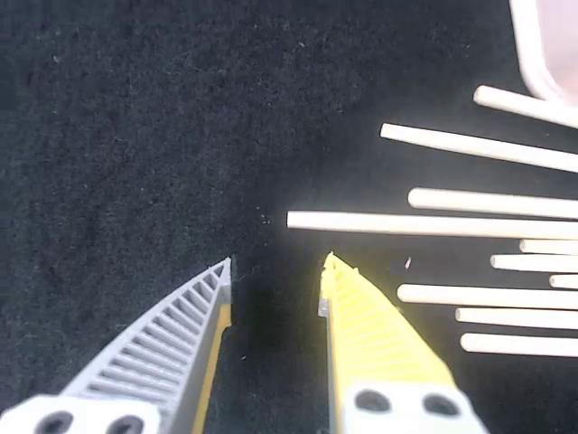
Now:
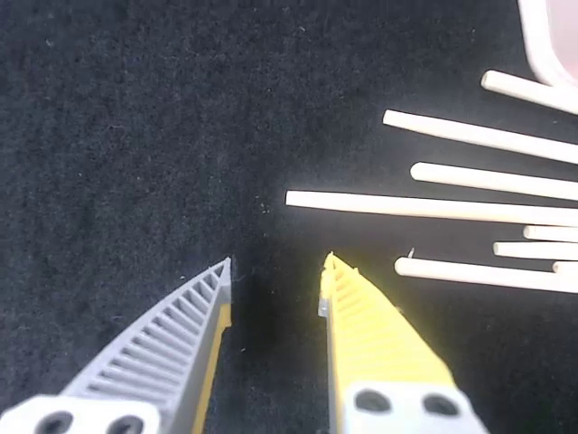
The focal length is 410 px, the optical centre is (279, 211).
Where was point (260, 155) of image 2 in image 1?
[261, 166]
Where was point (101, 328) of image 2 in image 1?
[105, 336]
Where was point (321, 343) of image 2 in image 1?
[321, 351]
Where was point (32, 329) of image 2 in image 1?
[37, 337]
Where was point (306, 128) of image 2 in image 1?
[305, 141]
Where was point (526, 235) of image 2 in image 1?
[521, 249]
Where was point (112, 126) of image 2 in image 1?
[117, 139]
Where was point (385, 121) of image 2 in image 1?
[382, 134]
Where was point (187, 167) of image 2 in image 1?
[189, 179]
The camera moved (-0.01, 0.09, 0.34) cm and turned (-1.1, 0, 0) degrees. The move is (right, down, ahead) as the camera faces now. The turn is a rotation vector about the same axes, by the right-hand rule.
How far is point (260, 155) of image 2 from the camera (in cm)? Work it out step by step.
In image 1: (261, 166)
Lens distortion: small
Without the rotation = (261, 166) rotated by (1.1, 0, 0) degrees = (261, 158)
Disparity in y = 158 - 155 = 3 px, too small to triangulate
Depth ≈ 13.4 cm
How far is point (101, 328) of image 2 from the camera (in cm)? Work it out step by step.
In image 1: (105, 336)
Lens distortion: small
Without the rotation = (105, 336) rotated by (1.1, 0, 0) degrees = (106, 327)
Disparity in x = 106 - 101 = 5 px, too small to triangulate
Depth ≈ 12.9 cm
